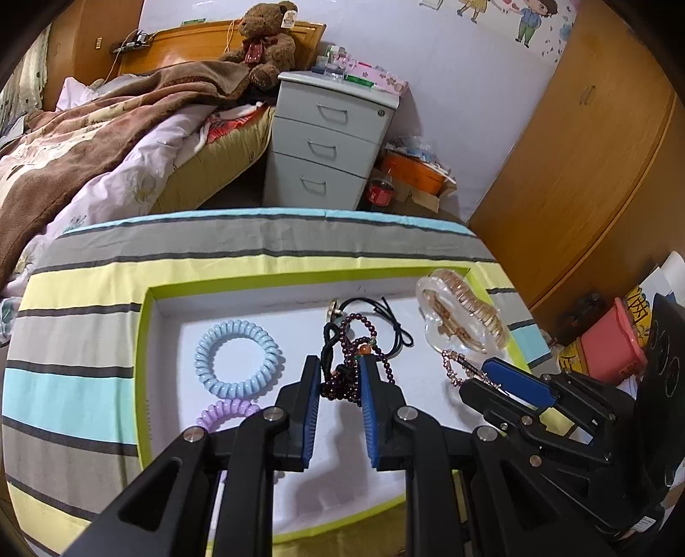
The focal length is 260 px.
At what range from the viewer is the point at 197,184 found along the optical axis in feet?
1.91

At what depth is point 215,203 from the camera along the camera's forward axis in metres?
0.84

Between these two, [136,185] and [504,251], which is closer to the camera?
[136,185]

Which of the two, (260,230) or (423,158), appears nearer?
(260,230)

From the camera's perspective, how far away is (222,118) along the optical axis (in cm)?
62.8

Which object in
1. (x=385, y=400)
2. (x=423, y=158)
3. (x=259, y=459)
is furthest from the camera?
(x=423, y=158)

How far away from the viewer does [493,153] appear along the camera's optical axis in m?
1.02

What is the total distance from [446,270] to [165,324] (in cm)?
21.7

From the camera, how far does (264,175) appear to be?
967 mm

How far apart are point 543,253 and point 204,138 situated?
1.06 metres

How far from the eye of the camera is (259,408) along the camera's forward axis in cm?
14.0

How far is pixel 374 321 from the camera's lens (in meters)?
0.21

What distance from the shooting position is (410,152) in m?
1.04

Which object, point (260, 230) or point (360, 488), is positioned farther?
point (260, 230)

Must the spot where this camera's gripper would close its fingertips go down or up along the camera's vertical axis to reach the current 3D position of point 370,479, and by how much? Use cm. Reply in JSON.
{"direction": "down", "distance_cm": 7.8}

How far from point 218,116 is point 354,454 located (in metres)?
0.89

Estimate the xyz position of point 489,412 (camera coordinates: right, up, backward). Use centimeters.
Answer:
(8.5, -6.7, -12.1)

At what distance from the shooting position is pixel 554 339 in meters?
0.67

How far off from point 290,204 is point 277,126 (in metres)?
0.33

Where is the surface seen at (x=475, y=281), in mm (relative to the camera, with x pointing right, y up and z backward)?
(134, 13, -233)

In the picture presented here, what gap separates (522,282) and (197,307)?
0.91m

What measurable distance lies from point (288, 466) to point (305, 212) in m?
0.25

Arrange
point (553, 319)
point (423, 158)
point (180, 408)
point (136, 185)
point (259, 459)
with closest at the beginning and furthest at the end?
point (259, 459), point (180, 408), point (136, 185), point (553, 319), point (423, 158)

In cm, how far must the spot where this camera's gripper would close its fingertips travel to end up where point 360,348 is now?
1.4

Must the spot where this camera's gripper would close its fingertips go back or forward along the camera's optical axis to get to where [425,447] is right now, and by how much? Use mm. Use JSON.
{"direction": "back", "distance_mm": 66}

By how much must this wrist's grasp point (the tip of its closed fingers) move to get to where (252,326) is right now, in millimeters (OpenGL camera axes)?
(-56, 14, -35)

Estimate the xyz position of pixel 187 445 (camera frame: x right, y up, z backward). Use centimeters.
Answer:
(-4.6, -4.6, -6.1)
